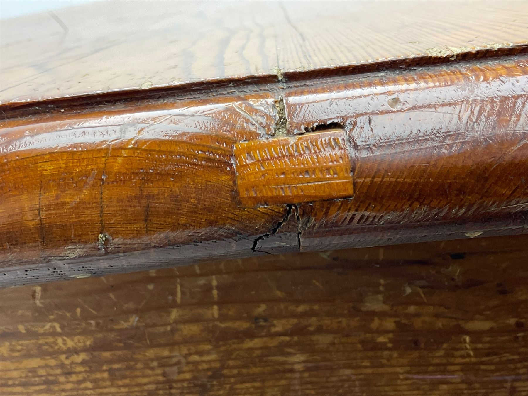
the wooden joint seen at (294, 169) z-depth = 0.10 metres.
